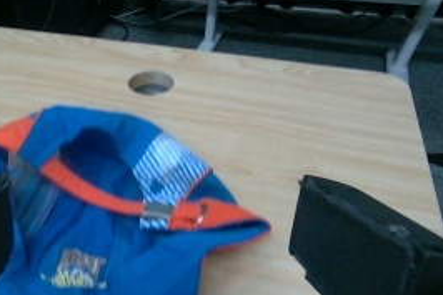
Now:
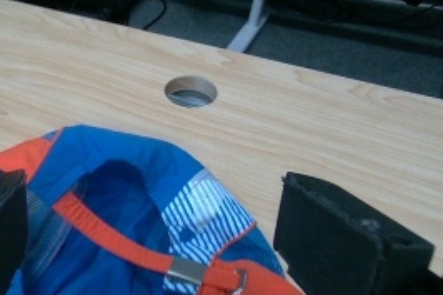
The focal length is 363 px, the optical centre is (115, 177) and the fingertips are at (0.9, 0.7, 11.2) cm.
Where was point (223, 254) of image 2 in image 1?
[189, 198]
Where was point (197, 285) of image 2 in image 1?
[167, 220]
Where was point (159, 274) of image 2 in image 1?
[135, 216]
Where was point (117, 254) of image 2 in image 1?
[98, 205]
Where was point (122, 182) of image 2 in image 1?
[97, 147]
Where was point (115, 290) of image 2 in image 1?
[100, 234]
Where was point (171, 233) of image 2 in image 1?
[142, 185]
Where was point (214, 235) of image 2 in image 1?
[178, 183]
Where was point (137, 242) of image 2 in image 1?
[115, 194]
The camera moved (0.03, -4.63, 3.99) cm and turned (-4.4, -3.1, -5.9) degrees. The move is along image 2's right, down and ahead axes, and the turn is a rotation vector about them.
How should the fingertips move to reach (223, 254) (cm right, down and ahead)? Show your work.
Same point in image 1: (189, 198)
Lens distortion: small
With the camera's turn undone = (189, 198) rotated by (4.4, 3.1, 5.9) degrees = (208, 179)
Shift in y = 179 - 254 = -75 px
Pixels from centre = 179 - 177 = 2 px
Depth = (focal length * move down - pixels from centre * move ahead) / shift = (363 * (-4.63) - 2 * 3.99) / (-75) = (-1680.69 - 7.98) / (-75) = -1688.67 / (-75) = 22.5 cm
Right of the camera = (x - centre x) * depth / focal length = (223 - 115) * 22.5 / 363 = 6.7 cm
Down from the camera = (y - centre y) * depth / focal length = (254 - 177) * 22.5 / 363 = 4.8 cm
Offset = (right, down, depth) - fingertips = (6.7, 4.8, 22.5) - (0.9, 0.7, 11.2) = (5.8, 4.1, 11.3) cm
Between the fingers? no
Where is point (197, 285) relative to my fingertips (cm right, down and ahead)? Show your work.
Same point in image 1: (167, 220)
Lens distortion: small
With the camera's turn undone = (167, 220) rotated by (4.4, 3.1, 5.9) degrees = (183, 198)
Shift in y = 198 - 285 = -87 px
Pixels from centre = 198 - 177 = 21 px
Depth = (focal length * move down - pixels from centre * move ahead) / shift = (363 * (-4.63) - 21 * 3.99) / (-87) = (-1680.69 - 83.79) / (-87) = -1764.48 / (-87) = 20.3 cm
Right of the camera = (x - centre x) * depth / focal length = (197 - 115) * 20.3 / 363 = 4.6 cm
Down from the camera = (y - centre y) * depth / focal length = (285 - 177) * 20.3 / 363 = 6.0 cm
Offset = (right, down, depth) - fingertips = (4.6, 6.0, 20.3) - (0.9, 0.7, 11.2) = (3.7, 5.3, 9.1) cm
Between the fingers? no
